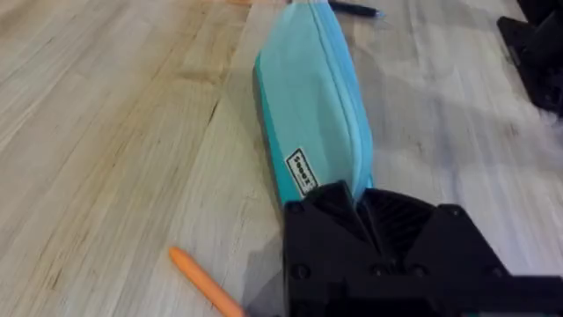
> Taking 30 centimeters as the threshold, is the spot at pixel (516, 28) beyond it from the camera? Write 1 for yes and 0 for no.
1
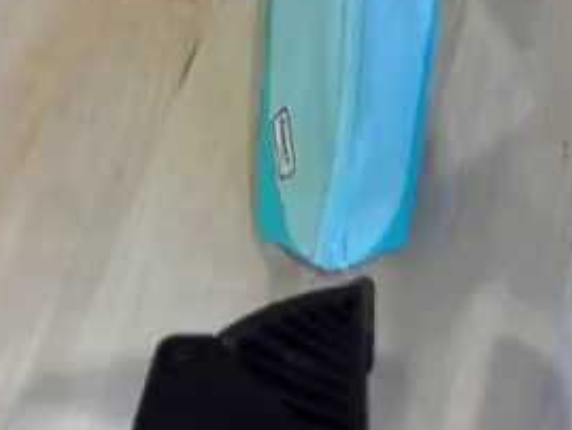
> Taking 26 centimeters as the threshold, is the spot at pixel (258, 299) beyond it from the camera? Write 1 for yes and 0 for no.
1
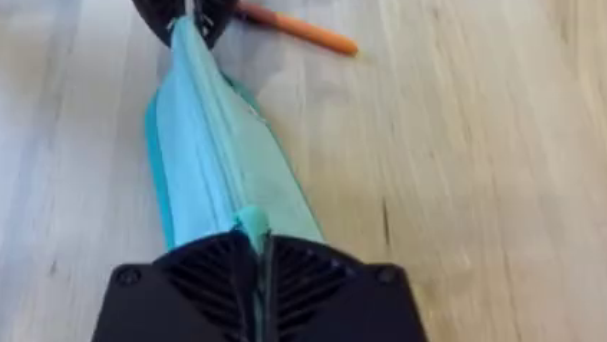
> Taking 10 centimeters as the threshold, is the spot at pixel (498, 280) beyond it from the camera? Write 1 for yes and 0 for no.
1
